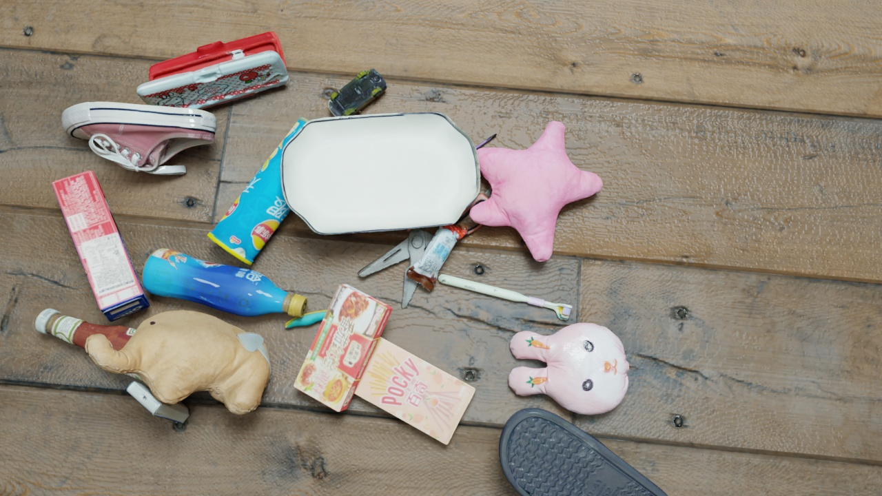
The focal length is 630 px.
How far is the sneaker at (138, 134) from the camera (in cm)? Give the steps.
Opposite edges: (62, 125), (215, 138)
Physical size parallel to the image plane ≈ 21.3 cm
Size in pixels = √((215 − 62)² + (138 − 125)²) = 154 px
Depth = focal length × physical size / size in pixels = 630 × 21.3 / 154 = 87.1 cm
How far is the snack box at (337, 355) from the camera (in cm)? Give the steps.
Opposite edges: (367, 294), (318, 400)
Physical size parallel to the image plane ≈ 15.5 cm
Size in pixels = √((367 − 318)² + (400 − 294)²) = 117 px
Depth = focal length × physical size / size in pixels = 630 × 15.5 / 117 = 83.5 cm
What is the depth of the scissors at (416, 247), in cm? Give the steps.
Opposite edges: (366, 277), (484, 187)
Physical size parallel to the image plane ≈ 21.0 cm
Size in pixels = √((484 − 366)² + (277 − 187)²) = 148 px
Depth = focal length × physical size / size in pixels = 630 × 21.0 / 148 = 89.4 cm
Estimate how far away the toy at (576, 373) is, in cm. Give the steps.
Opposite edges: (508, 376), (628, 376)
Physical size parallel to the image plane ≈ 16.1 cm
Size in pixels = 628 − 508 = 120 px
Depth = focal length × physical size / size in pixels = 630 × 16.1 / 120 = 84.5 cm
